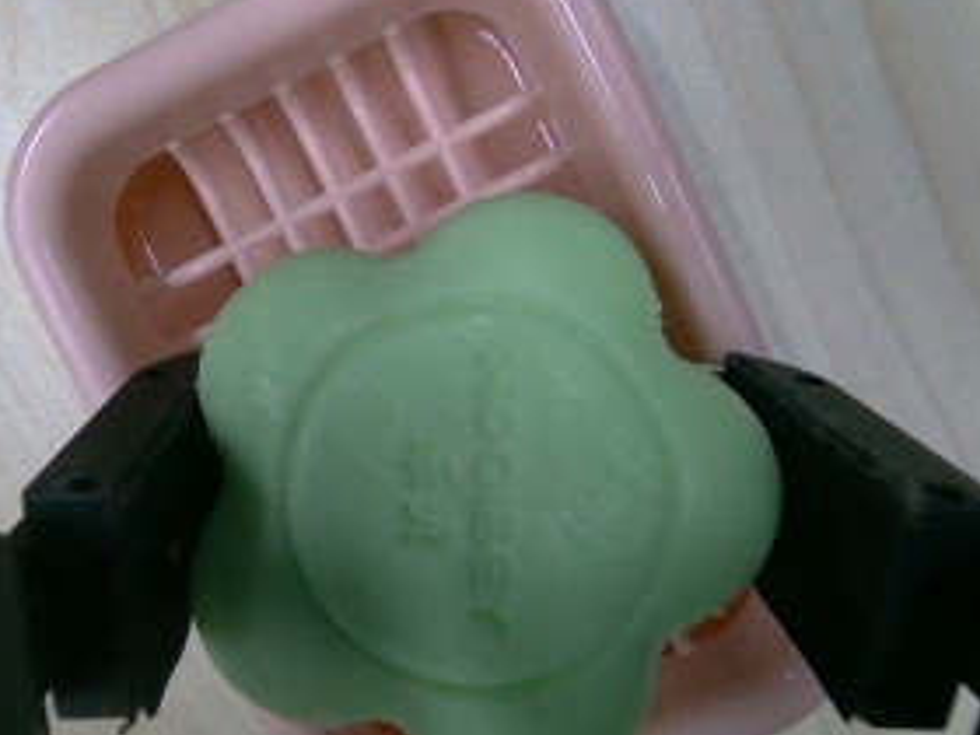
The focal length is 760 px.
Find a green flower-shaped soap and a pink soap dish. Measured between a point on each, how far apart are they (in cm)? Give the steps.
Green flower-shaped soap: at (477, 491), depth ~ 6.8 cm
Pink soap dish: at (82, 187), depth ~ 9.8 cm
Gap across the image ~ 5.8 cm
Depth gap = 9.8 - 6.8 = 3.0 cm
Total distance = sqrt(gap across the image**2 + depth gap**2) = sqrt(5.8**2 + 3.0**2) = 6.5 cm
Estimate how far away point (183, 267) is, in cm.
11.7
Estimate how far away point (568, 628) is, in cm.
6.8
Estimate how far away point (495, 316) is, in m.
0.068
